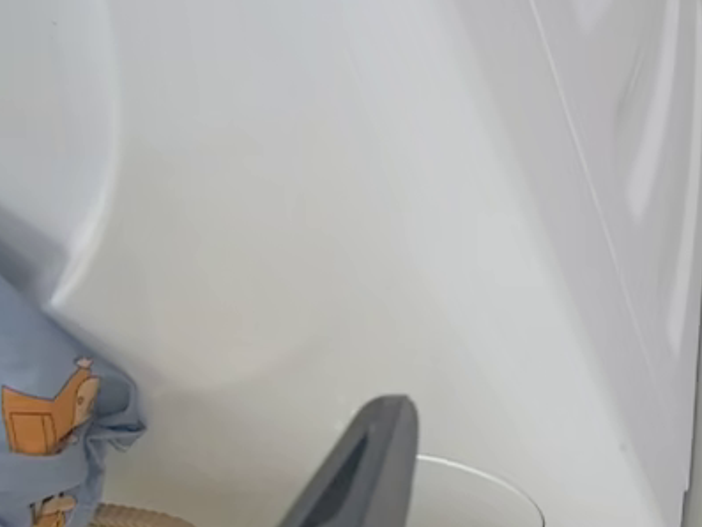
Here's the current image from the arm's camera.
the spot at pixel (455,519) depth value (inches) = 16.3
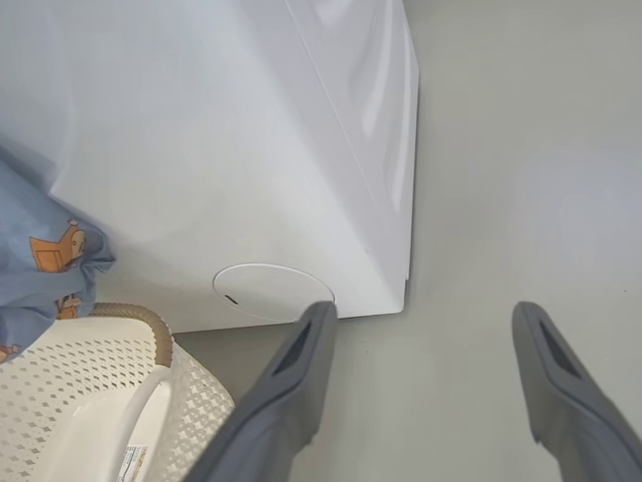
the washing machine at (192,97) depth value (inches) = 9.9
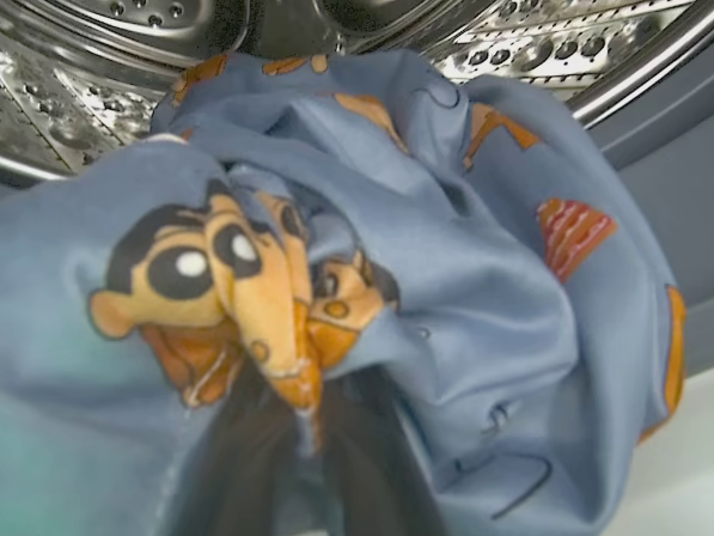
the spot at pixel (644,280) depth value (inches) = 4.3
